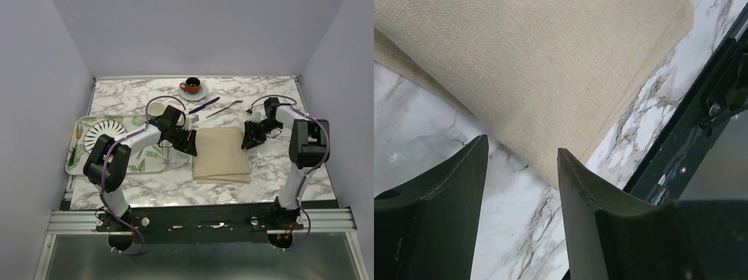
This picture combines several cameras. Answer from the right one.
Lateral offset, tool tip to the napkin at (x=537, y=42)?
right 1.0 cm
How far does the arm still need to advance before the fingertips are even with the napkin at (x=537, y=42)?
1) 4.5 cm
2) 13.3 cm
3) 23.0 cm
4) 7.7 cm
4)
